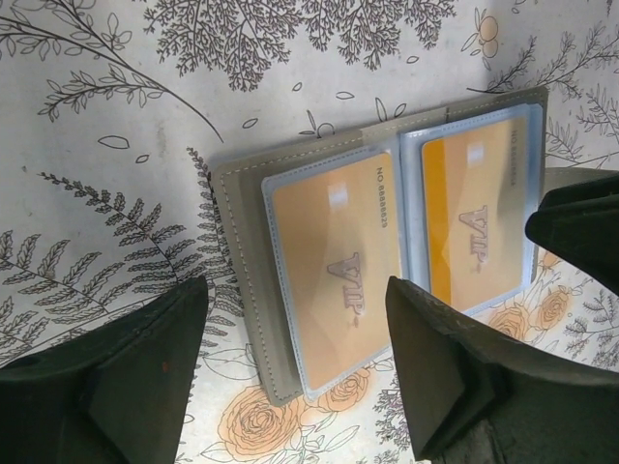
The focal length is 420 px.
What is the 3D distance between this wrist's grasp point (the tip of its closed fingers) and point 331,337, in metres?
0.034

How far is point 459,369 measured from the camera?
82mm

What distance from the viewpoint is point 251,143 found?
0.145m

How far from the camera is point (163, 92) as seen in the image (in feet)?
0.421

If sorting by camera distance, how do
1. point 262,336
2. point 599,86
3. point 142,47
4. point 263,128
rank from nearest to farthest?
1. point 142,47
2. point 263,128
3. point 262,336
4. point 599,86

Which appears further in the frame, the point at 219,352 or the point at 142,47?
the point at 219,352

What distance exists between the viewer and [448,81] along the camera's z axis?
0.570ft

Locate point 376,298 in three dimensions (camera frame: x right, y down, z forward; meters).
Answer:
(0.028, 0.028, 0.175)

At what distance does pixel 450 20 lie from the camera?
166 mm

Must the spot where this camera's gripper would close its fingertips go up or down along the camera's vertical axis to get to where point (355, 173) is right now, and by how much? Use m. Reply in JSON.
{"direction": "up", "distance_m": 0.042}

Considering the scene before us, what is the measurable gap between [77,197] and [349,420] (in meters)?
0.159

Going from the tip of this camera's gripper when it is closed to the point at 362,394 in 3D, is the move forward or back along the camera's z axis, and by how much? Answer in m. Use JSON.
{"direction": "forward", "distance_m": 0.054}

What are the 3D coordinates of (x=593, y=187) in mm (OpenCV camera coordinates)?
(118, -19, 172)

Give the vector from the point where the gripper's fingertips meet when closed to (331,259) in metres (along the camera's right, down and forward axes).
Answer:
(0.012, -0.010, 0.010)

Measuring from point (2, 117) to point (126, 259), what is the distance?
0.053m

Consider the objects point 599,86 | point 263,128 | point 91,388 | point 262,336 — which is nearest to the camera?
point 91,388

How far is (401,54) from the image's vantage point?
160mm

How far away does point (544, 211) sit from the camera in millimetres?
170

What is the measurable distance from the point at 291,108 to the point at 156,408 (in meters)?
0.104

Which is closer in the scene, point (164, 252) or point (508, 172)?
point (164, 252)

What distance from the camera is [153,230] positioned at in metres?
0.138

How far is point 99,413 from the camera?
6.9 centimetres

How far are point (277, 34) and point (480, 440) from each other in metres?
0.128

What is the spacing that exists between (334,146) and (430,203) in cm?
4.8

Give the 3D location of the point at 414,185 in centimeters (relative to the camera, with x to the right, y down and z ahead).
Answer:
(4.2, -1.9, 16.9)

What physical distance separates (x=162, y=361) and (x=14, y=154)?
0.073 meters
